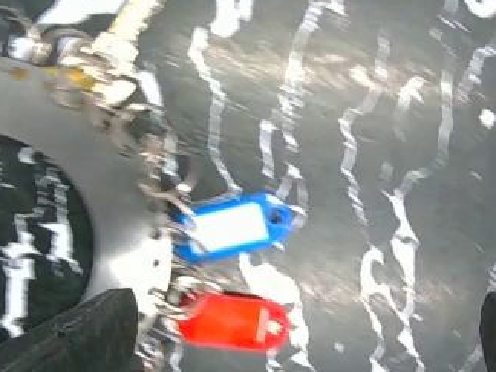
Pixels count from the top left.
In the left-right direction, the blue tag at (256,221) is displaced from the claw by 2 cm left.
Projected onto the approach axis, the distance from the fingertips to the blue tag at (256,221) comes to 8 cm.
